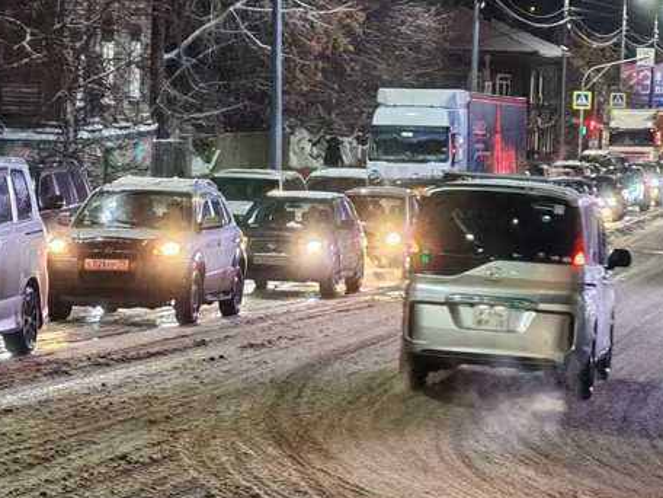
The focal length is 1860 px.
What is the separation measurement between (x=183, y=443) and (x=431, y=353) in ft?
14.2

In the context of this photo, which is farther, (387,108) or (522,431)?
(387,108)

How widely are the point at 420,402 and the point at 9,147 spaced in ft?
117

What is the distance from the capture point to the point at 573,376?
1643 cm

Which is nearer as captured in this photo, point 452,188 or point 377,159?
point 452,188

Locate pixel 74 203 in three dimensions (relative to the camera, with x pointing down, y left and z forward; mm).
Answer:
(-663, 3715, 26901)

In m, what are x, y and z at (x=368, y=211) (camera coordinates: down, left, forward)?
(-0.68, -0.68, 33.97)

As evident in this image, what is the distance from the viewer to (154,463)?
38.4ft

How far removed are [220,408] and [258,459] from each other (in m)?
2.37

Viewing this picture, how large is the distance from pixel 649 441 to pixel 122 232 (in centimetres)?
894

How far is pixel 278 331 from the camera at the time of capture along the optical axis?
844 inches

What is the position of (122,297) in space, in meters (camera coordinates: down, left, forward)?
(0.57, 2.43, 21.65)

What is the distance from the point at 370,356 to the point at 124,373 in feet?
11.9

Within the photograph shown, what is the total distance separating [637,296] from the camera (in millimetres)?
30120

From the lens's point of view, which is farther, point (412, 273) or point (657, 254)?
point (657, 254)

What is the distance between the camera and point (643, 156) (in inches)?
3033

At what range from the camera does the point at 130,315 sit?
23749 millimetres

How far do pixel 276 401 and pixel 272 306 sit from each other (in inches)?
431

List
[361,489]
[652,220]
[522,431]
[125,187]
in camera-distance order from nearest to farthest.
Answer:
[361,489] < [522,431] < [125,187] < [652,220]

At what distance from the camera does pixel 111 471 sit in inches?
448

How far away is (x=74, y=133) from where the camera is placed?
36599 mm

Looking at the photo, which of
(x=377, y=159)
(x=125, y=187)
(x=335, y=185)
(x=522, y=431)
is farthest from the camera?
(x=377, y=159)

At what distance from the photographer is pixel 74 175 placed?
90.1 feet
